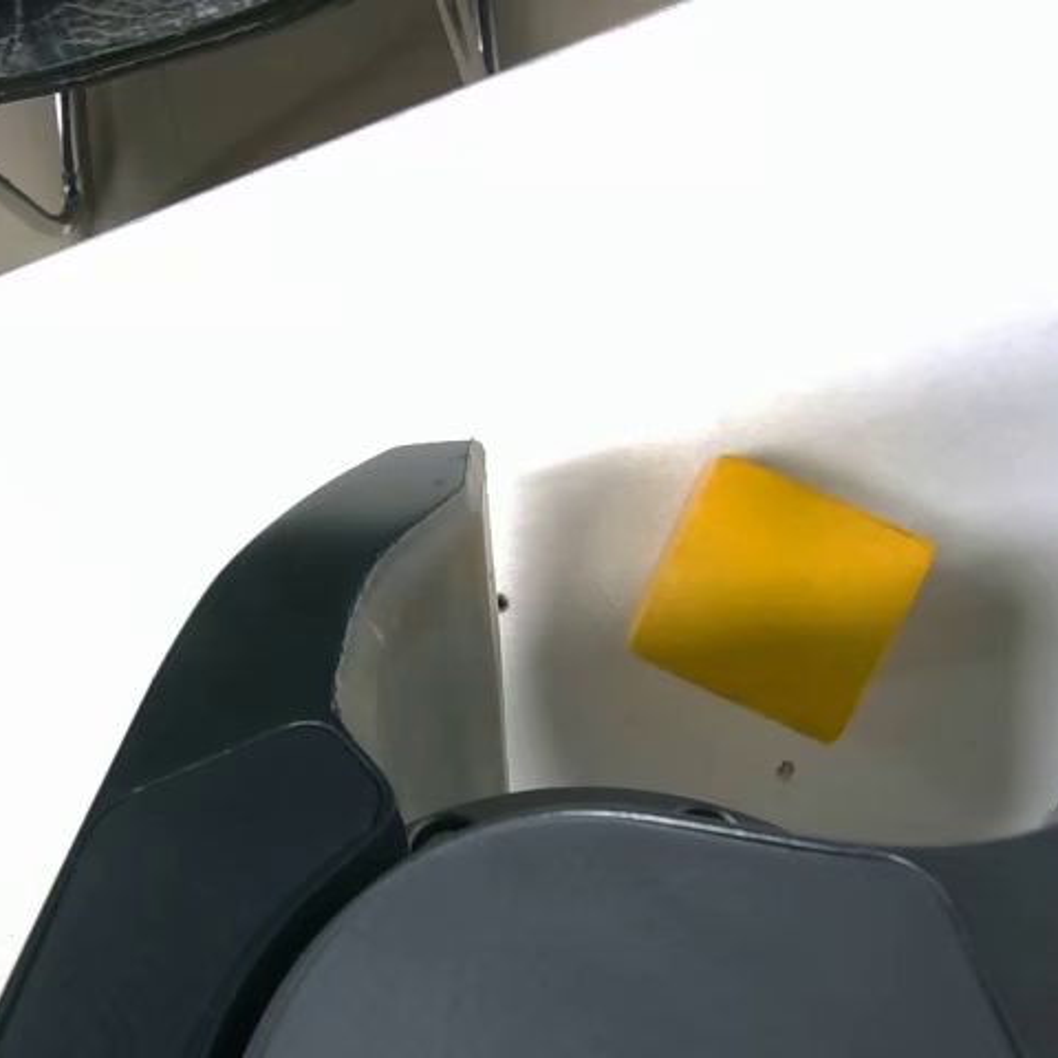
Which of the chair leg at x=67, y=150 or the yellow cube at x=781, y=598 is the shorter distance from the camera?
Pretty sure it's the yellow cube.
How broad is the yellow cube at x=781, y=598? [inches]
Close to 1.7 in.
